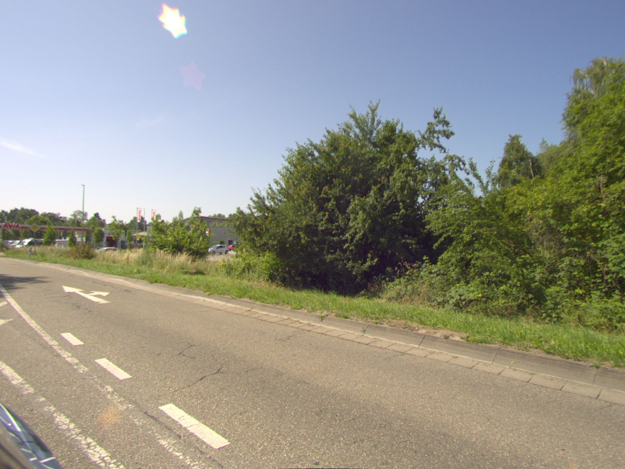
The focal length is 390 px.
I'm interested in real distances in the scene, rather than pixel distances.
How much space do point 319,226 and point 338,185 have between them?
1.33 metres

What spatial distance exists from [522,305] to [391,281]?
166 inches

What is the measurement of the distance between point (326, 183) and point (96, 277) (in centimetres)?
1152

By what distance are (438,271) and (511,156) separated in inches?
1920

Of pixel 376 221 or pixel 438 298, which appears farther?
pixel 376 221

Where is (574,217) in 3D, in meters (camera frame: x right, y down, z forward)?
(5.48, -0.35, 7.97)

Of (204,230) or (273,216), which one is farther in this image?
(204,230)

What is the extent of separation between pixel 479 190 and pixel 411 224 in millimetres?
2812

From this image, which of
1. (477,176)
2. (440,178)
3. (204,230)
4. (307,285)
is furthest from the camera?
(204,230)

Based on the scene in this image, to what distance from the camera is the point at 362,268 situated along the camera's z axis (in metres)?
12.1

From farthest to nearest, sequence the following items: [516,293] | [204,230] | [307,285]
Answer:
1. [204,230]
2. [307,285]
3. [516,293]

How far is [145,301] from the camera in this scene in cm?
1046

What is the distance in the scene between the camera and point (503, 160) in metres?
53.2

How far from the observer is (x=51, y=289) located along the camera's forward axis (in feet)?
44.7

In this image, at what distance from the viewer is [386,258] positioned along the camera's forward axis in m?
11.2

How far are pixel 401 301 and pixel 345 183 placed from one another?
4.15 meters

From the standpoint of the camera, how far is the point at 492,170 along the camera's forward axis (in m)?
8.58

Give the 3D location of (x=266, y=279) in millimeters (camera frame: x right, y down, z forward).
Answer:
(-1612, 1520, 13737)

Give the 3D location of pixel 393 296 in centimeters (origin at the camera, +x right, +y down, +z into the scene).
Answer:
(215, 160, 1022)

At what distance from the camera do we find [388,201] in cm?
1164

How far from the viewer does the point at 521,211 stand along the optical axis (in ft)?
31.3

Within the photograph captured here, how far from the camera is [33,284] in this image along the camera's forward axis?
15422 mm
